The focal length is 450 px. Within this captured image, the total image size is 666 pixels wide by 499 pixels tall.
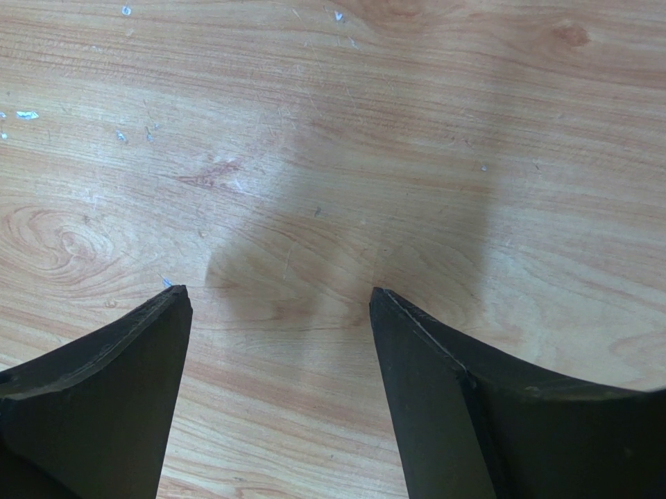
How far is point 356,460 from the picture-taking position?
0.566 ft

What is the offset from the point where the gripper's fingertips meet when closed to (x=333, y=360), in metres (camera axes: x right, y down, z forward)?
(0.016, 0.023, 0.014)

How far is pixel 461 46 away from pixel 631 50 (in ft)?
0.144

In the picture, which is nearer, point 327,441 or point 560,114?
point 560,114

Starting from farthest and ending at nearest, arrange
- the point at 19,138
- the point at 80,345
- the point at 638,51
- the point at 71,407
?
the point at 19,138 → the point at 638,51 → the point at 80,345 → the point at 71,407

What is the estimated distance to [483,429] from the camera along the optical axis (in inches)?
2.87

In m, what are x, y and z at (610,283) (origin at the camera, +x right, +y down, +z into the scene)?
(0.084, 0.010, 0.145)

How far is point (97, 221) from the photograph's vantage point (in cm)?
15.8

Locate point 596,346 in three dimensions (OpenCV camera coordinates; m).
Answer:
(0.083, 0.031, 0.151)

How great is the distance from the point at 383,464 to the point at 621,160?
0.129m

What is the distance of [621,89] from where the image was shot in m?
0.131

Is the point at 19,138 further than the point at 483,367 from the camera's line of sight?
Yes

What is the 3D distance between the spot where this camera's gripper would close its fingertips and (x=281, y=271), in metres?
0.011

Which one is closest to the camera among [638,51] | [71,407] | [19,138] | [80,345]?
[71,407]

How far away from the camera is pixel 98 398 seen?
0.245 feet

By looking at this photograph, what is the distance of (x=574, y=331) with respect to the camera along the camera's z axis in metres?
0.150

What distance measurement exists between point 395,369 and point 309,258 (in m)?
0.047

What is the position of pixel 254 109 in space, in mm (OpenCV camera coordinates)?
(-26, -45, 142)

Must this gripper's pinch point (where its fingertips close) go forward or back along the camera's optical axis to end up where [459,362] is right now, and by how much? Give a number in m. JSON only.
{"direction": "back", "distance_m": 0.062}

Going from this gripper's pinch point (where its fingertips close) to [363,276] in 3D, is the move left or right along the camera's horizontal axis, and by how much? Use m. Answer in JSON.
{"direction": "right", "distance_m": 0.026}

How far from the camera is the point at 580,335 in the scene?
5.92 inches

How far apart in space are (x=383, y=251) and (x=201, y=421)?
0.333ft

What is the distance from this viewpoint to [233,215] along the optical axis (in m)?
0.152

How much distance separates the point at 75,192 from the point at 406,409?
0.136m

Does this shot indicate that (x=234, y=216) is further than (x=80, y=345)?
Yes

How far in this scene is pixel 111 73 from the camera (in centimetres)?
14.4
